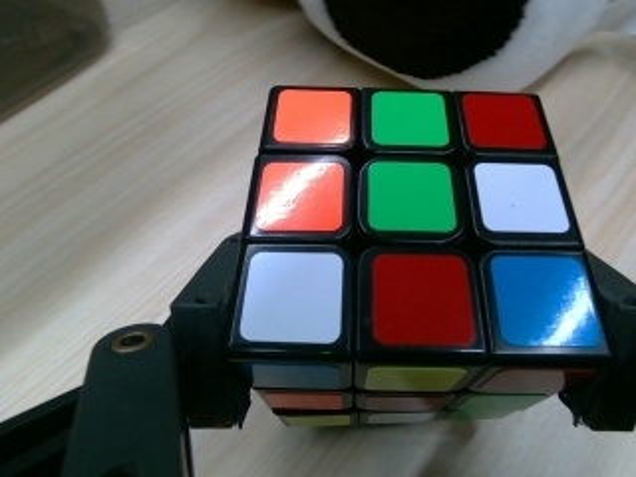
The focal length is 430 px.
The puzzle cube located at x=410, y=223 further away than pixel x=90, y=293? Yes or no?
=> no
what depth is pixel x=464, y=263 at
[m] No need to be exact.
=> 0.07
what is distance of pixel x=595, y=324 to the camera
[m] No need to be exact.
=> 0.06
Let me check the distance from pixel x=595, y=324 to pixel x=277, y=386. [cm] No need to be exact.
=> 5
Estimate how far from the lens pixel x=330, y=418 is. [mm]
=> 92
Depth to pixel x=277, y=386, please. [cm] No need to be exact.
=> 7
